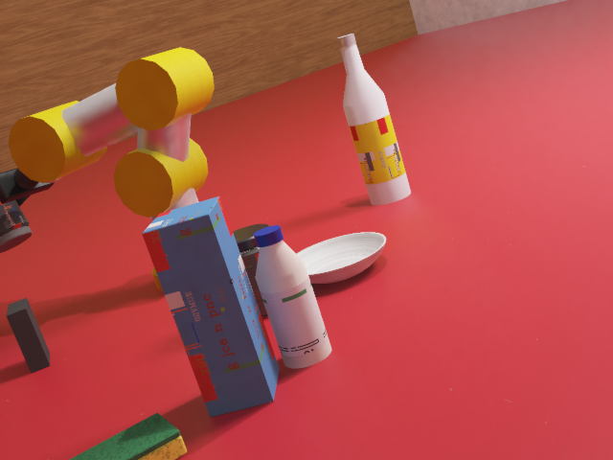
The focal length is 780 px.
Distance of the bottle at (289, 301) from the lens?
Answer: 82.1 centimeters
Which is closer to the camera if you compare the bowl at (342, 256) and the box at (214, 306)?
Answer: the box
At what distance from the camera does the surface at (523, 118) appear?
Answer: 174.8 centimeters
